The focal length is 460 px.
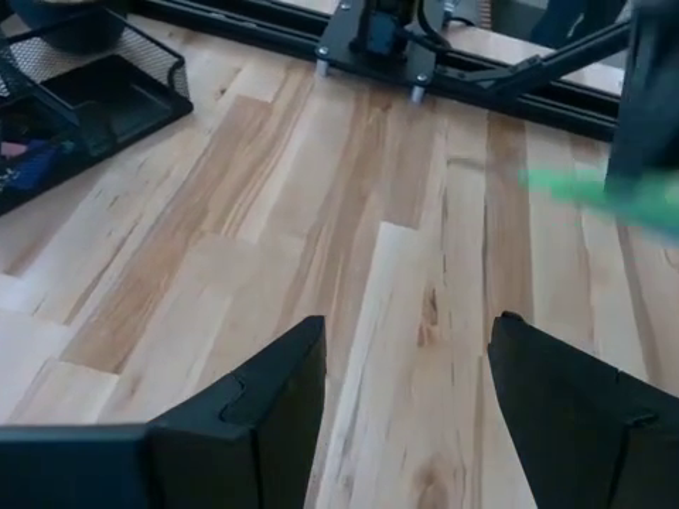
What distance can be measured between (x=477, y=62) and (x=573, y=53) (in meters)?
0.110

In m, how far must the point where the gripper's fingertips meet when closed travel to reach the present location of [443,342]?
0.220

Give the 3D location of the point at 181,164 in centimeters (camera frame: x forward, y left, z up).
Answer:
(38.6, 12.8, 7.4)

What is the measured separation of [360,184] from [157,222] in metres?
0.164

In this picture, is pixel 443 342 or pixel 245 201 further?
pixel 245 201

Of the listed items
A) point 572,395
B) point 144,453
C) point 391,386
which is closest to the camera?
point 144,453

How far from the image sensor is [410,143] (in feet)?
1.439

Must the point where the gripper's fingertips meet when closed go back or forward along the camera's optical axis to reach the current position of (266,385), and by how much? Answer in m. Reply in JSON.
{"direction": "back", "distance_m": 0.038}

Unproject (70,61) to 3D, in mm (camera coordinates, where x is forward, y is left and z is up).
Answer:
(436, 245, 176)

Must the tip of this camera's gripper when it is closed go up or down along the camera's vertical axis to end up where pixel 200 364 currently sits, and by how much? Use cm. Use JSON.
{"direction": "down", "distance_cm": 4.8}

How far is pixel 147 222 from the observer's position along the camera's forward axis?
34.7 cm

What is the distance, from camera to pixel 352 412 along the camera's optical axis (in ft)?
0.924

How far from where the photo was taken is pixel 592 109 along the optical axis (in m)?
0.492

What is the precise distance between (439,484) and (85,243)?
282mm

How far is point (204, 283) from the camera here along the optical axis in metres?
0.323

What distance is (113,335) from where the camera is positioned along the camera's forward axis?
0.293 m

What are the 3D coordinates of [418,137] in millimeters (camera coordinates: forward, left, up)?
(445, -77, 114)

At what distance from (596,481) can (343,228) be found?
311mm

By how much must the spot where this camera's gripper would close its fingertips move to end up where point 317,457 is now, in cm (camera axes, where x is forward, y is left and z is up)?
(15.5, 3.1, -9.7)

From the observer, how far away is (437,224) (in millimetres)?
382

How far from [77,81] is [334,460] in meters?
0.386

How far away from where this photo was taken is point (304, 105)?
1.484 feet

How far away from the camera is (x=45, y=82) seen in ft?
1.358

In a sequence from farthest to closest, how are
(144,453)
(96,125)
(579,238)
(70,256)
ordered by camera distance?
1. (579,238)
2. (96,125)
3. (70,256)
4. (144,453)

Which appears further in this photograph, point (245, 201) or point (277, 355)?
point (245, 201)

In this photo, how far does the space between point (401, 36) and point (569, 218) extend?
0.249m
